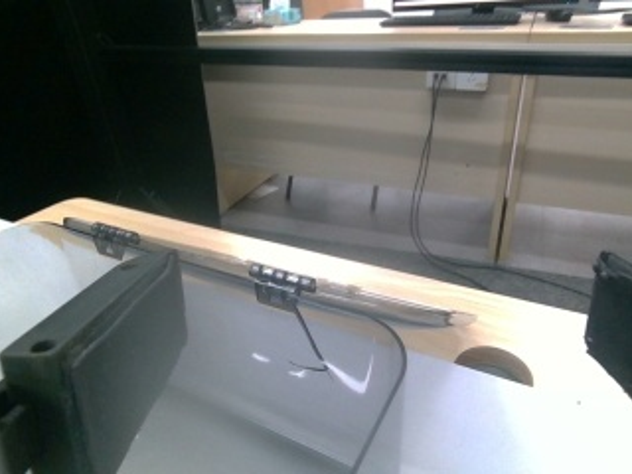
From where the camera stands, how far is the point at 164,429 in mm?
239

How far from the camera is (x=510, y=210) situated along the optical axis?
4.349 ft

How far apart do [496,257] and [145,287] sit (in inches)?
59.35

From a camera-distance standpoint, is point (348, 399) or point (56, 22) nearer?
point (348, 399)

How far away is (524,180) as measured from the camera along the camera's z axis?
126.0 centimetres

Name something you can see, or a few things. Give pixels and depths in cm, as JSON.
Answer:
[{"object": "lid hinges", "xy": [277, 279], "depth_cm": 18.5}]

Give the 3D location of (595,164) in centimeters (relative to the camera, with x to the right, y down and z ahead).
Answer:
(78.4, -20.3, 114.2)

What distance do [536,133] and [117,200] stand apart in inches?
53.70

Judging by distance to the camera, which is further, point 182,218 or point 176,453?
point 182,218

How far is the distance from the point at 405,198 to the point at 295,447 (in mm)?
1760

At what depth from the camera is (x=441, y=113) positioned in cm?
124.5

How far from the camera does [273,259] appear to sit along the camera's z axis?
0.415 metres

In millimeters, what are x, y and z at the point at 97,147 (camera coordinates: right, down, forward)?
(-695, -288, 1418)

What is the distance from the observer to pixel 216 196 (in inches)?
55.29

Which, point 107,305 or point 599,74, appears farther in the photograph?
point 599,74

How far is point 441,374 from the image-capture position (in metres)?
0.250

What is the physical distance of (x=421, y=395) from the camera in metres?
0.239

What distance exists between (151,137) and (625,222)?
1741mm
